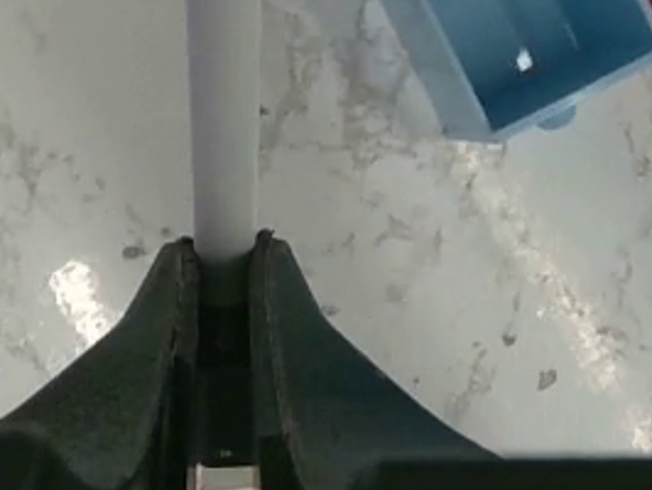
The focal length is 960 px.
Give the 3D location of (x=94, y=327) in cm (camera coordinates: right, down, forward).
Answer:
(-9.9, 3.5, 40.7)

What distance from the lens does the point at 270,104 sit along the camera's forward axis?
16.16 inches

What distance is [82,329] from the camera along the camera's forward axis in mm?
406

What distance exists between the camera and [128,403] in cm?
8.5

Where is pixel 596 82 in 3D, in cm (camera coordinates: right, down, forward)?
(9.7, -5.9, 35.3)

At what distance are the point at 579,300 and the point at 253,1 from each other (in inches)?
13.91

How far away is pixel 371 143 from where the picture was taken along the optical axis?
419mm

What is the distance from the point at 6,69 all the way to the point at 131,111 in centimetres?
5.5

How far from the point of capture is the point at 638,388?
45.1cm

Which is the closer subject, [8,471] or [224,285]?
[8,471]

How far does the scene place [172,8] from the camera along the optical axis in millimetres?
399

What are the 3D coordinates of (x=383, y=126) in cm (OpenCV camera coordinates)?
(2.4, -5.2, 42.0)

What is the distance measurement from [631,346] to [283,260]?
1.139 ft

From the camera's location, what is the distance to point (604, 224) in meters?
0.441

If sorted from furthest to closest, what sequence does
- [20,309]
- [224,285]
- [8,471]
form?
[20,309] > [224,285] > [8,471]

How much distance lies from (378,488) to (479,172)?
40.1 cm

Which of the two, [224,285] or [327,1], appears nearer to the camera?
[224,285]

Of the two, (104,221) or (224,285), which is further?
(104,221)

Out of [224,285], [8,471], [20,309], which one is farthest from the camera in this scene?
[20,309]

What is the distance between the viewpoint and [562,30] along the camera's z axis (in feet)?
1.387

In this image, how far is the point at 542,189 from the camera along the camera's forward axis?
0.434 m

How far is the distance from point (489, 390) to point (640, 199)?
109 mm

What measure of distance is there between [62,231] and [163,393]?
0.328 meters
